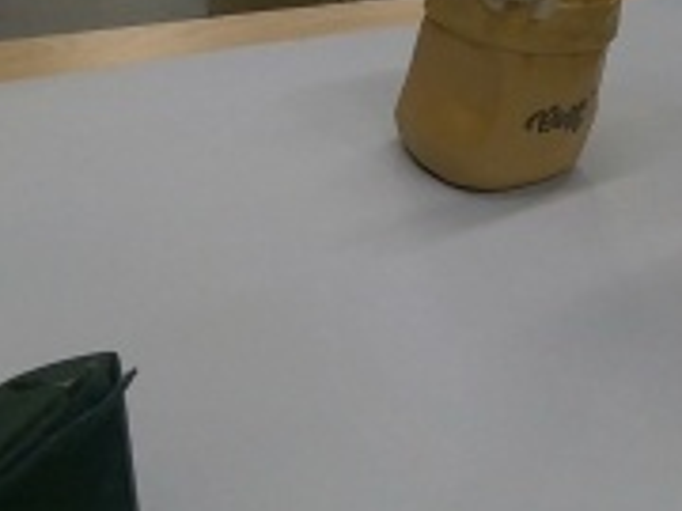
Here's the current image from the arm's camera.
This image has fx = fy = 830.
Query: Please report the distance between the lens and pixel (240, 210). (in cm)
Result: 31.5
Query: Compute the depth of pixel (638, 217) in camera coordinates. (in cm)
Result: 33.8
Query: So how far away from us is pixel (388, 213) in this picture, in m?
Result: 0.322
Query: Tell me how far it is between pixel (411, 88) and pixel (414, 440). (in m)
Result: 0.170
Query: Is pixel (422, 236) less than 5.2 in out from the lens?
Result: no
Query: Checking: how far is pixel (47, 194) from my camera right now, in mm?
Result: 313
